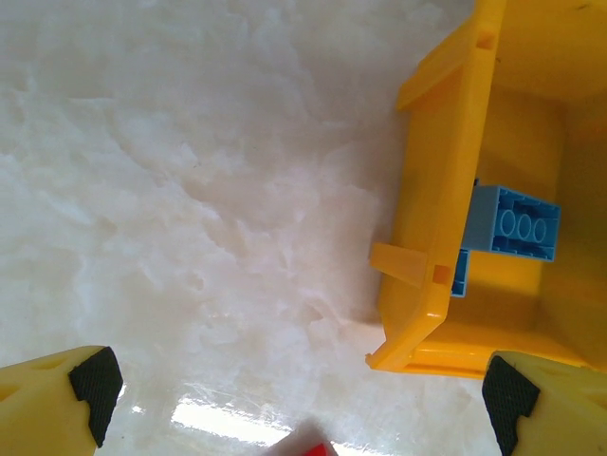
### What is the distance between the camera and the orange bin at (x=429, y=181)? Report lengths in inches.
7

### Give me the range from the camera to the point at (x=30, y=260). Report lengths in inches.
8

### What's the range from the camera to the point at (x=325, y=18)? Report lengths in inches.
8

### What's the range from the camera to the point at (x=295, y=62)? Report lengths in inches.
8

### Quick one: depth of the point at (x=530, y=91)? Report lengths in inches.
9

### What distance is the point at (x=242, y=277) from the camera at? Report lengths in inches.
8

